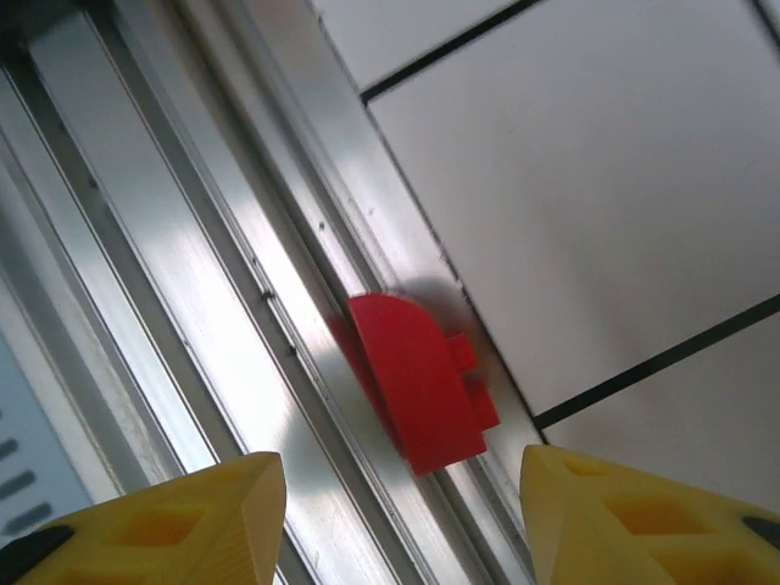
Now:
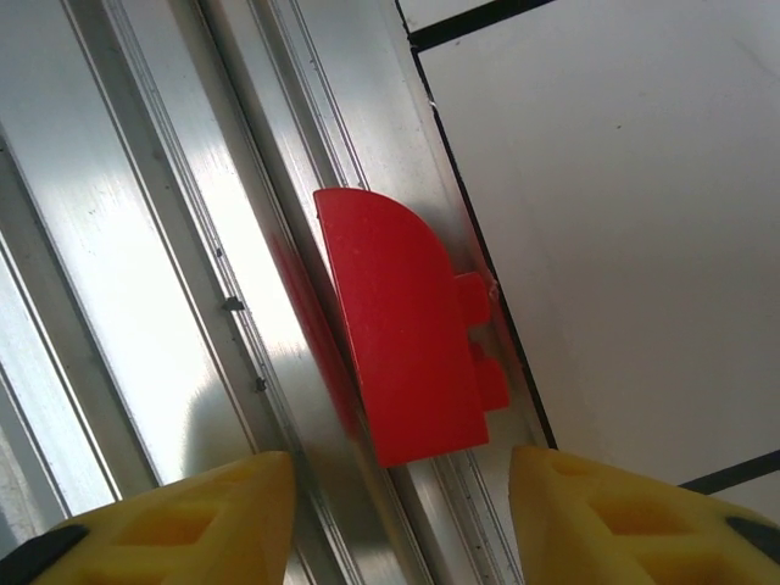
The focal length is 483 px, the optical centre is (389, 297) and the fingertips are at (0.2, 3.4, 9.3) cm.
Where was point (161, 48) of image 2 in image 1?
[206, 137]
